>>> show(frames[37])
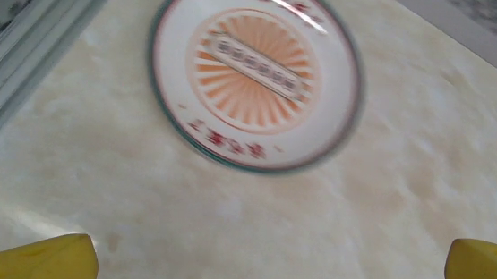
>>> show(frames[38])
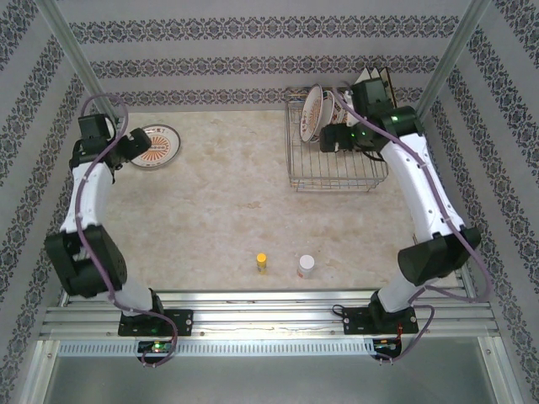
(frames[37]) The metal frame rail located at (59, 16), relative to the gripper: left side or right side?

Left.

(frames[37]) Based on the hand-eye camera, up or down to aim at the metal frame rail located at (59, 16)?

Up.

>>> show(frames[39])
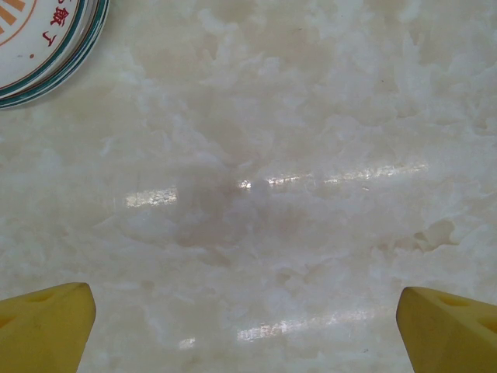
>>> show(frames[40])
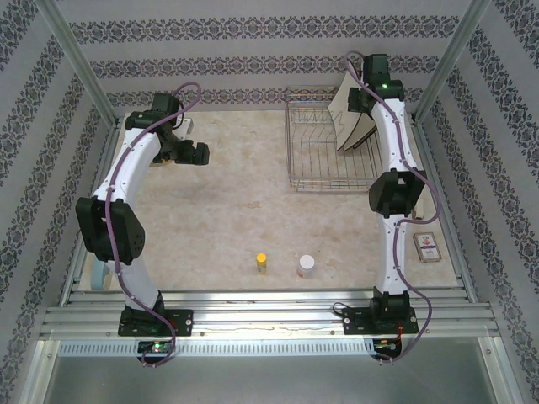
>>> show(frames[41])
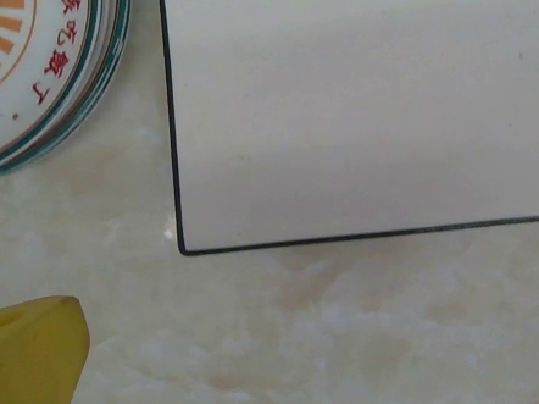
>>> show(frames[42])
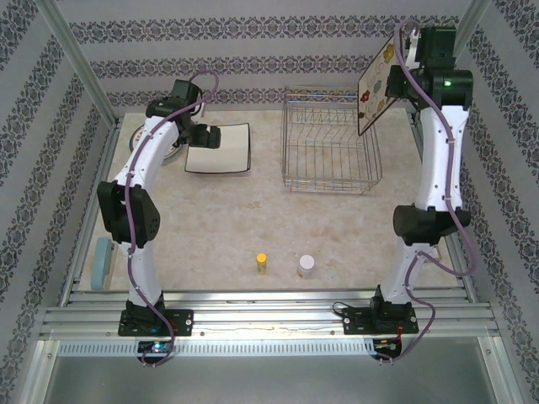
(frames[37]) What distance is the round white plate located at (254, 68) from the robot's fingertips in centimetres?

25.9 centimetres.

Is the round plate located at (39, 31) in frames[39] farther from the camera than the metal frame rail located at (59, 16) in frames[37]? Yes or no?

No.

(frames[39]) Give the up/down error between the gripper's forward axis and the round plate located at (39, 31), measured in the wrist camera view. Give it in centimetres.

Up by 7.8 centimetres.

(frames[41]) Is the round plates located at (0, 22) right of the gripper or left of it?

Left.

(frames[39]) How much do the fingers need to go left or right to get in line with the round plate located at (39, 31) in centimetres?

Left by 14.8 centimetres.

